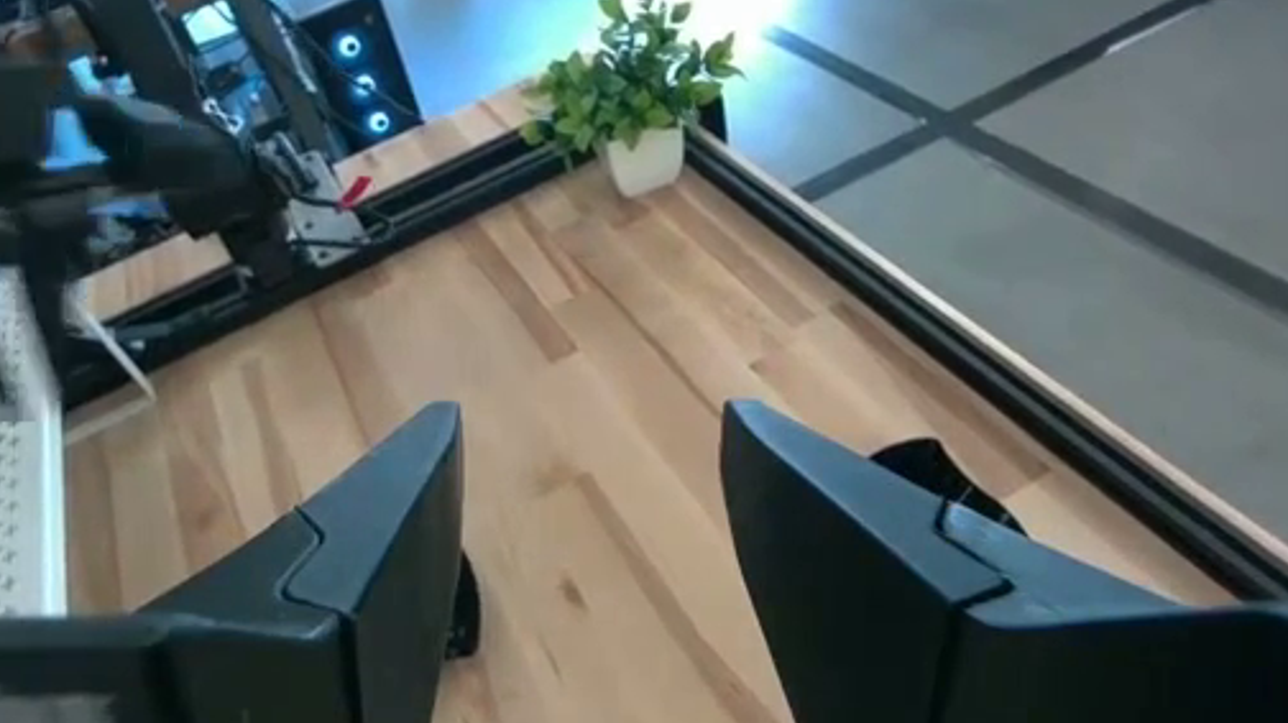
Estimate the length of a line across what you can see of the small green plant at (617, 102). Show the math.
Actual size ≈ 14.8 cm
Opposite edges: (577, 155), (689, 12)
Size in the image = √((689 − 577)² + (155 − 12)²) = 182 px
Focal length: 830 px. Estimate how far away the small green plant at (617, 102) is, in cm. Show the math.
Depth = focal length × actual size / size in the image = 830 × 14.8 / 182 = 67.5 cm
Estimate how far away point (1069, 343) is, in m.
1.535
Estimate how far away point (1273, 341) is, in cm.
144.8
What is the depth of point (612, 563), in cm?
48.6
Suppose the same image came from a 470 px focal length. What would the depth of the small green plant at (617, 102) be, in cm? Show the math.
Depth = focal length × actual size / size in the image = 470 × 14.8 / 182 = 38.2 cm
